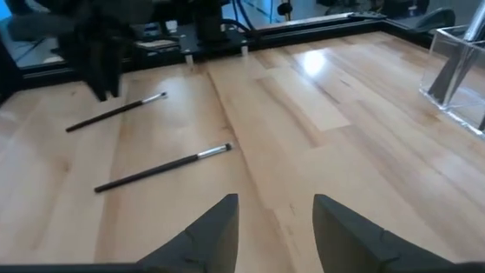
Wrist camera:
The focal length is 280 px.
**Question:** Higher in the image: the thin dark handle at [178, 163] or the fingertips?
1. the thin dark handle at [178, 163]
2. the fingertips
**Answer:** 1

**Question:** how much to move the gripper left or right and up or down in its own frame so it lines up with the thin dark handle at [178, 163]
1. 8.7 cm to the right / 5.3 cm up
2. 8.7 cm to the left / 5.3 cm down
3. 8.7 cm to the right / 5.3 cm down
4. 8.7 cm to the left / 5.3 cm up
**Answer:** 2

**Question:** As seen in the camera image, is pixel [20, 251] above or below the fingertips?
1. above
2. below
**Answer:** 2

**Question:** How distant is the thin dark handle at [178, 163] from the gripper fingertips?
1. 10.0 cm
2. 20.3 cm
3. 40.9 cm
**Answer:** 2

